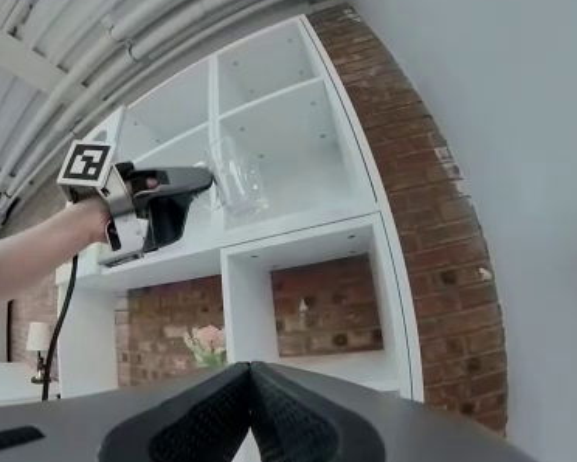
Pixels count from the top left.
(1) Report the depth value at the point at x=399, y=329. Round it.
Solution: 31 cm
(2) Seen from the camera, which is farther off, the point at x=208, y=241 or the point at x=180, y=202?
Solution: the point at x=208, y=241
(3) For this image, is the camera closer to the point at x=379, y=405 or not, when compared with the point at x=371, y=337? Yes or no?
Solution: yes
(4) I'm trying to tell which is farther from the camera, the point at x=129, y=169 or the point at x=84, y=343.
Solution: the point at x=84, y=343
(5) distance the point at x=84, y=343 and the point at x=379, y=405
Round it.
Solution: 102 cm
